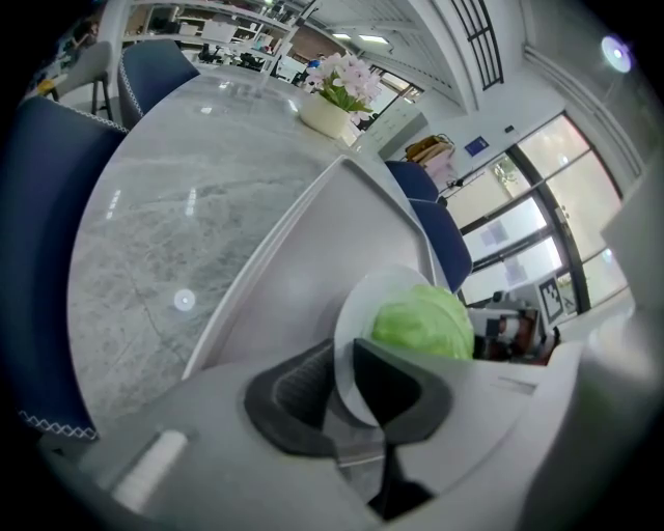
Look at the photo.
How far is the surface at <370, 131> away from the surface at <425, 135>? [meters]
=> 1.339 m.
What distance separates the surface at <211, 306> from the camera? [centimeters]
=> 9.0 cm.
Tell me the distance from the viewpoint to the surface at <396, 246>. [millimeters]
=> 269 mm.
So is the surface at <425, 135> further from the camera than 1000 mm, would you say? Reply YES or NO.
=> YES.
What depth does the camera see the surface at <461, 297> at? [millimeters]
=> 3055 mm.
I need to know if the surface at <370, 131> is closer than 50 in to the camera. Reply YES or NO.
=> NO.
